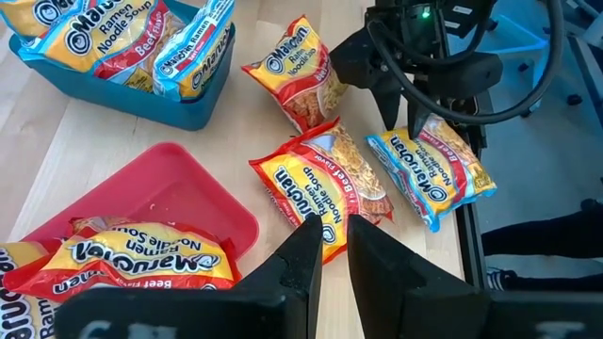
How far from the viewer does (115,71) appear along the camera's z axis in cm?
29.3

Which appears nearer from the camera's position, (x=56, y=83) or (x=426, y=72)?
(x=426, y=72)

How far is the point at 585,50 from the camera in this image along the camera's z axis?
1.955 m

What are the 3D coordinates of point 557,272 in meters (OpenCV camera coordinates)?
(1.045, 0.411, 1.246)

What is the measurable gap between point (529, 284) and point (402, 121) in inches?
40.65

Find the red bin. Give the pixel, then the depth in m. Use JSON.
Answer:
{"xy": [161, 202], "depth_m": 0.314}

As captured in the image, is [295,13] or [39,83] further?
[295,13]

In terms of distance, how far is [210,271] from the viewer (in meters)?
0.217

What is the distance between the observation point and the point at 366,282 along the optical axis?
0.266 ft

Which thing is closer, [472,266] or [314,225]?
[314,225]

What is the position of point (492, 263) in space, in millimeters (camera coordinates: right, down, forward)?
(757, 363, 1218)

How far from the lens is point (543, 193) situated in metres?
1.494

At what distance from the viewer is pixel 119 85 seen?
0.960ft

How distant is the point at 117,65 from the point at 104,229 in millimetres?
164

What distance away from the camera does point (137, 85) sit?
30.9cm

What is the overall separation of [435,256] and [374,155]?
0.141m

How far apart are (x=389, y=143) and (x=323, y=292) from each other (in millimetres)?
186

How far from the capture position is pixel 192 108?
0.309m
